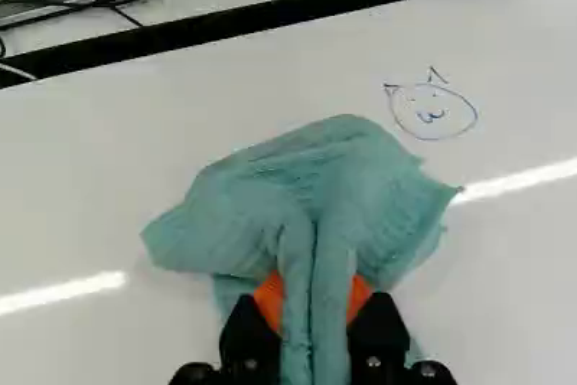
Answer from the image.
Does the blue cat-face doodle near 432,111 measure wider than 10 cm across? (yes/no) -> No.
If I'm looking through this camera, how far away is the blue cat-face doodle near 432,111? -> 26.0 cm.
